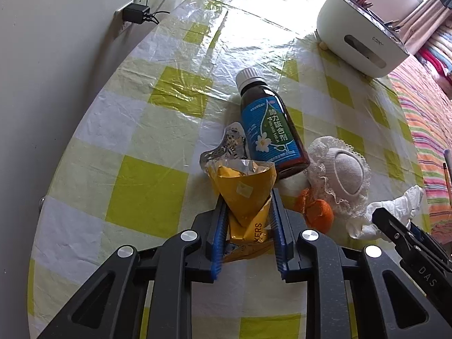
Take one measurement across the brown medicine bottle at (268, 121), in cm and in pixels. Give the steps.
Physical size ≈ 4.1 cm
Edge pixels: (245, 132), (288, 113)
Apparent size = √((288 − 245)² + (132 − 113)²) = 47 px
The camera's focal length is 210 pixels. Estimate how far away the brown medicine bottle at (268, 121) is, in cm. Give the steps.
Depth = focal length × physical size / apparent size = 210 × 4.1 / 47 = 18.3 cm
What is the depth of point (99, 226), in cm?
11.7
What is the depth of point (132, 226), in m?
0.128
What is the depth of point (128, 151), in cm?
15.2
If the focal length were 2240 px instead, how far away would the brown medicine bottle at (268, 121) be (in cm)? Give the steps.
Depth = focal length × physical size / apparent size = 2240 × 4.1 / 47 = 195.4 cm
